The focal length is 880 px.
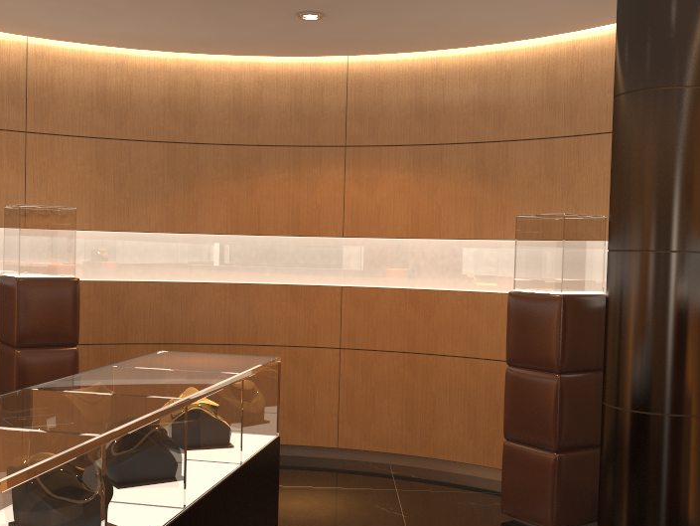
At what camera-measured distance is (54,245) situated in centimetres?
609

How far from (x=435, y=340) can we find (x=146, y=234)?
2508mm

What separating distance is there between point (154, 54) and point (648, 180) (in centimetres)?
423

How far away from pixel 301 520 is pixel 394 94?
3445 millimetres

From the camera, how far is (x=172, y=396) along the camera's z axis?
294 centimetres

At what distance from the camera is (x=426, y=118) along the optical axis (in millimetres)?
7067

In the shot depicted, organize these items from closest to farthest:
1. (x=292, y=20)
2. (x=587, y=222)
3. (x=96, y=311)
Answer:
1. (x=587, y=222)
2. (x=292, y=20)
3. (x=96, y=311)

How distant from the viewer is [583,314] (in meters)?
5.54

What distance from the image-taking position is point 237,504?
11.4 ft

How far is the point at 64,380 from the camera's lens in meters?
3.21

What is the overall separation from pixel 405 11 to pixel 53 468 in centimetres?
450

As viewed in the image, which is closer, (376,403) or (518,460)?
(518,460)

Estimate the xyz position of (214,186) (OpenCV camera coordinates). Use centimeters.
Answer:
(-112, -64, 730)

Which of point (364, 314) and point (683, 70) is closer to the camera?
point (683, 70)

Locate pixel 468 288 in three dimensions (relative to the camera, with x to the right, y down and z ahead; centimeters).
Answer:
(92, 20, 691)

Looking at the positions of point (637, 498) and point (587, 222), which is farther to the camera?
point (587, 222)

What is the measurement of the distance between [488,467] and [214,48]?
3920 mm

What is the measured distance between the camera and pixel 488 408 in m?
6.81

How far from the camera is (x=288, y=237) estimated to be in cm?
733

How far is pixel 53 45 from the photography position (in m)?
6.85

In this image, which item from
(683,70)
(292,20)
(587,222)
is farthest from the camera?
(292,20)

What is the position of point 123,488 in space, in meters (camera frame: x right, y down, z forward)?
(-0.63, 0.63, 2.41)

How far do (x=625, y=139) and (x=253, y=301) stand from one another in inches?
140
